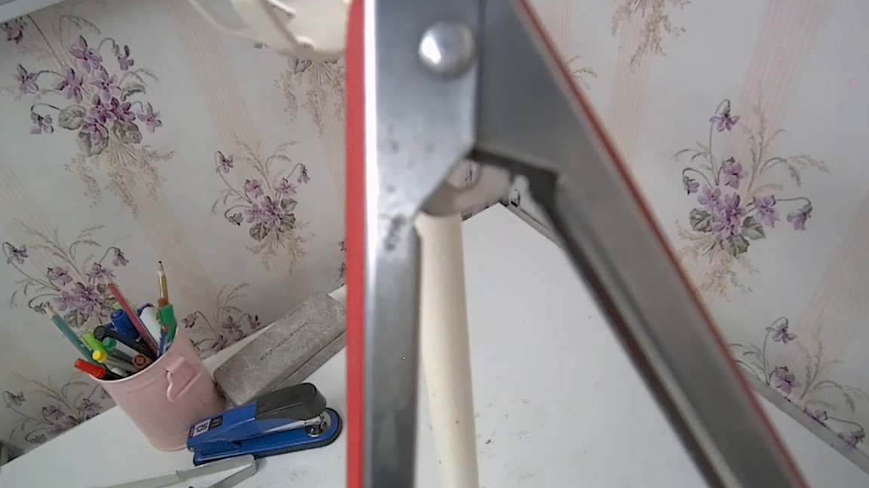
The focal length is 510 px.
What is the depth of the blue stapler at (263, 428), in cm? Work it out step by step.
True size ≈ 5.9 cm
Opposite edges: (258, 397), (268, 455)
Size in pixels = √((268 - 258)² + (455 - 397)²) = 59 px
Depth = focal length · true size / size in pixels = 510 · 5.9 / 59 = 51.0 cm
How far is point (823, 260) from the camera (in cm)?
41.9
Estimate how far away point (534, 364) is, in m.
0.540
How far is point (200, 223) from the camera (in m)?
0.607
